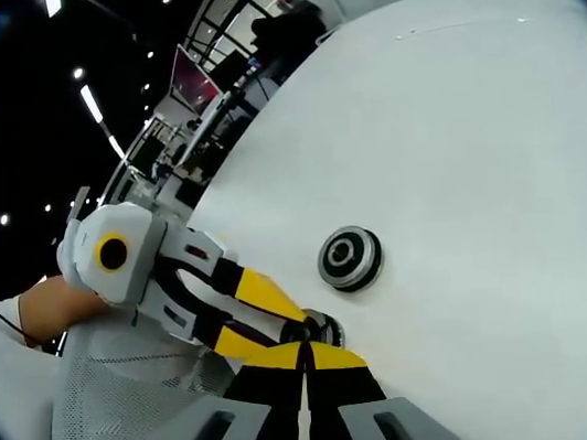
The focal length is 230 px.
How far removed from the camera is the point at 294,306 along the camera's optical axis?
0.136 meters

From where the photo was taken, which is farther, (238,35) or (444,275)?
(238,35)

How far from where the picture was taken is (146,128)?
3.558 meters

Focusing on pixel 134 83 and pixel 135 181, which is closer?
pixel 134 83

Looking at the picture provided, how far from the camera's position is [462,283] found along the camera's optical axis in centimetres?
9.9

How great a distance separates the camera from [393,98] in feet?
0.736

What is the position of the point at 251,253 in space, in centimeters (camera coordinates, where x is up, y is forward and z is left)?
(-3.8, 26.5, 4.9)

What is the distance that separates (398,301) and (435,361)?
43 millimetres

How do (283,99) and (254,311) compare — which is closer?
(254,311)

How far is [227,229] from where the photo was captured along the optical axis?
0.346m

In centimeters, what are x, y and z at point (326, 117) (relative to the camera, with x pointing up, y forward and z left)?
(14.8, 31.2, -4.5)

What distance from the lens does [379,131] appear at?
0.703 feet

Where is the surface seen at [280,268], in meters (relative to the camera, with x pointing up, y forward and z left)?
(-0.045, 0.214, 0.012)

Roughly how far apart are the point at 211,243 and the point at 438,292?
150 millimetres

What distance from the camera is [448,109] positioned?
0.160 meters

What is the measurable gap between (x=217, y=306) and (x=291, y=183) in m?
0.174

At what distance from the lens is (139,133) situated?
138.94 inches

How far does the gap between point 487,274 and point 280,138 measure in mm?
365

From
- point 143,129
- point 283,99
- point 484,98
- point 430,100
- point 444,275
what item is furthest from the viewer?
point 143,129

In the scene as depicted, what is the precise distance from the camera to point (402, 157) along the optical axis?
176 millimetres

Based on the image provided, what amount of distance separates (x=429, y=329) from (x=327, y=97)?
14.42 inches

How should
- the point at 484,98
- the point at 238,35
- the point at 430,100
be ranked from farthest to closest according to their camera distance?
the point at 238,35, the point at 430,100, the point at 484,98

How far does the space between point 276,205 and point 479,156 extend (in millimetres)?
218
